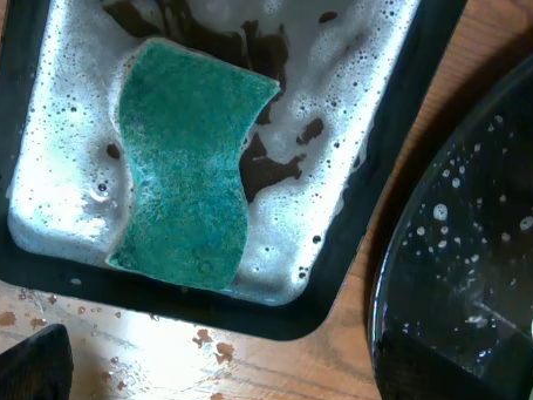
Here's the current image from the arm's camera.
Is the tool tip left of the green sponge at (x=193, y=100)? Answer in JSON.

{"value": false}

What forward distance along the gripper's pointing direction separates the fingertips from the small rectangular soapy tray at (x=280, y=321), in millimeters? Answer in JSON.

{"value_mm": 102}

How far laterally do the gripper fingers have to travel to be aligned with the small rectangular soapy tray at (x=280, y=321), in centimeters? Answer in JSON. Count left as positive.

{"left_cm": -3}

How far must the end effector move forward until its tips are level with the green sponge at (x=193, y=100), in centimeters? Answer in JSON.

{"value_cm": 12}

